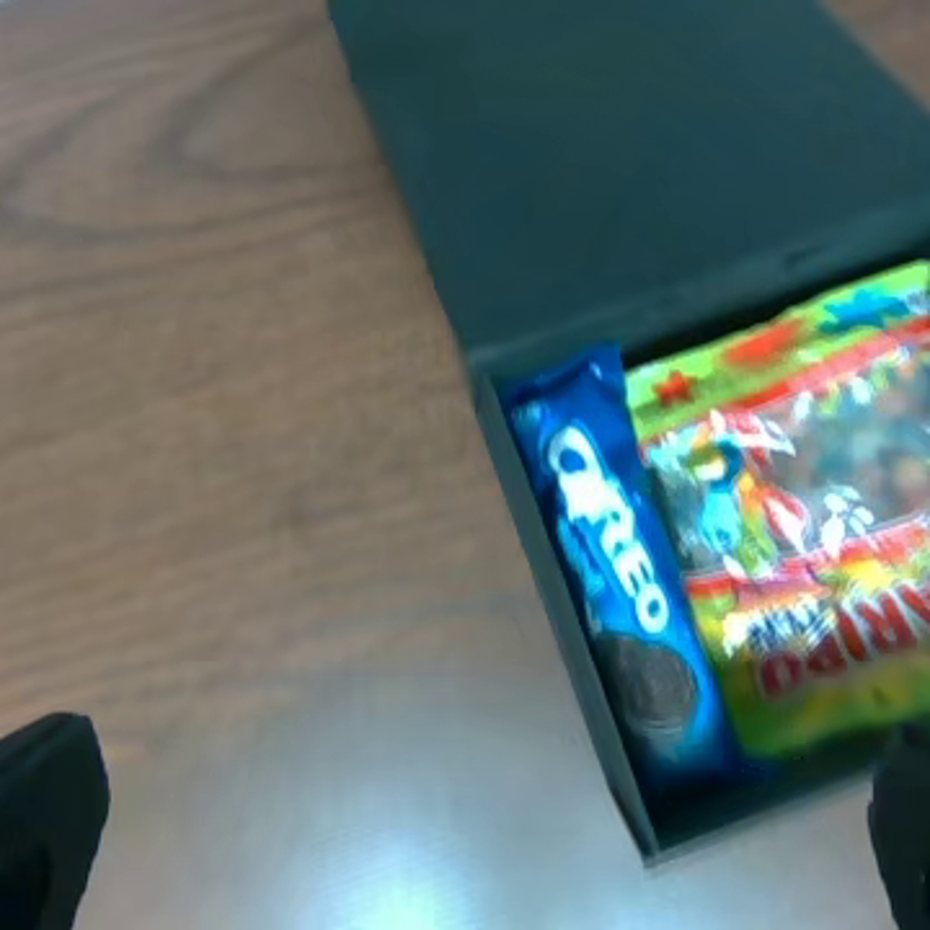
Shift needed to aim at the box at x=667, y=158, excluding any forward motion (centimetres)? Leave out the unit. Count left and down as positive.
(-7.2, -3.6)

Approach-axis distance from fingertips to the box, please. Report lengths in centimetres. Leave out the unit.
27.5

